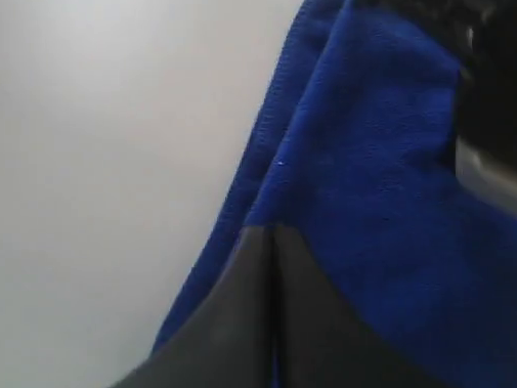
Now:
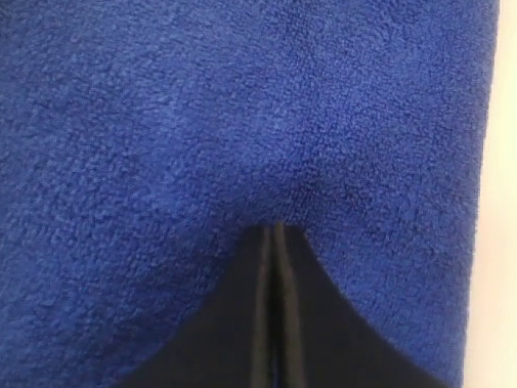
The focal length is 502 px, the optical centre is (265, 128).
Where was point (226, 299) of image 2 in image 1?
on the gripper
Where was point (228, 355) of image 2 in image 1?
on the gripper
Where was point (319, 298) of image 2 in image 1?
on the gripper
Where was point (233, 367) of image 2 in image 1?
on the gripper
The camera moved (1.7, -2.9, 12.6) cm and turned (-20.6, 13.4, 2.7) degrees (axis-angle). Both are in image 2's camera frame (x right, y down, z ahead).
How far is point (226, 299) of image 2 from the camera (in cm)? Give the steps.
In image 1: it moves with the camera, so can't triangulate
Depth ~ 8.4 cm
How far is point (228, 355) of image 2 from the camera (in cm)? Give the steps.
In image 1: it moves with the camera, so can't triangulate
Depth ~ 6.8 cm
